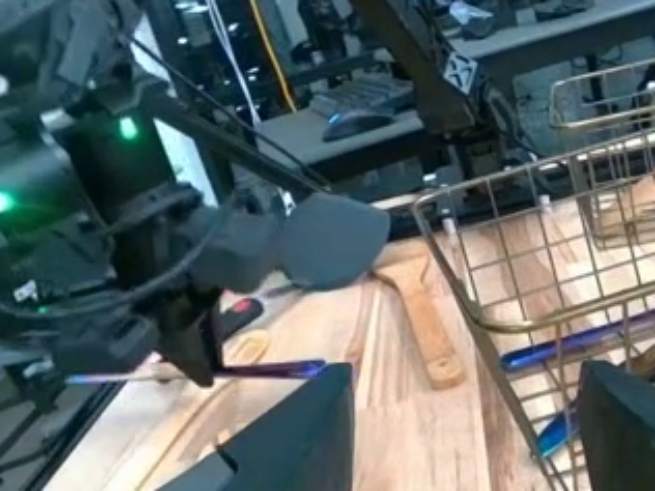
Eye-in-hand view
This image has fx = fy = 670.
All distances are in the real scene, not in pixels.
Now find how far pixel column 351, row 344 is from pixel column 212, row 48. 356.5cm
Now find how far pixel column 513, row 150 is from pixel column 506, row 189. 4.5cm
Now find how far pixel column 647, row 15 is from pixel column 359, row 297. 83.3cm
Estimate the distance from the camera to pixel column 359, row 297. 64.9cm
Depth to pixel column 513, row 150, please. 74.3cm
